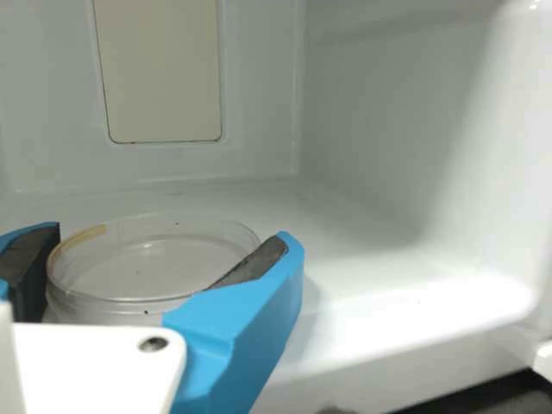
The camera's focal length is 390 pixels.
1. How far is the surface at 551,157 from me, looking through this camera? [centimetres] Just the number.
16.5
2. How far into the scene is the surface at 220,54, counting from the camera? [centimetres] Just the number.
32.0
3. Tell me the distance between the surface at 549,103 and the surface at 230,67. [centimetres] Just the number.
23.4
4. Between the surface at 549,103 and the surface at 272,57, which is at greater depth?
surface at 272,57
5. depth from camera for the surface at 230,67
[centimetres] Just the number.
32.5
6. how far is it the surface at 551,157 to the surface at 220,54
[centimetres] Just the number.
24.7
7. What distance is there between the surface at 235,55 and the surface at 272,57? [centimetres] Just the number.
3.3
